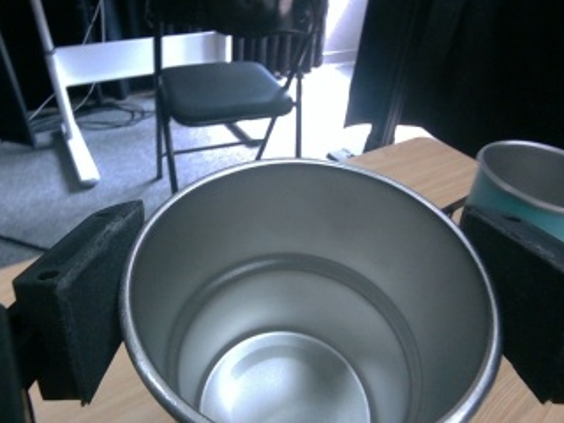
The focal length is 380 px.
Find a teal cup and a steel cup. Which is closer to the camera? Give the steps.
Teal cup: at (549, 187), depth ≈ 28.3 cm
Steel cup: at (305, 291), depth ≈ 11.5 cm
Depths: 11.5 < 28.3
Closer to the camera: steel cup
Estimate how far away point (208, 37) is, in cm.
182.0
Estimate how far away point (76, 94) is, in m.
1.898
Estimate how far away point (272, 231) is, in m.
0.106
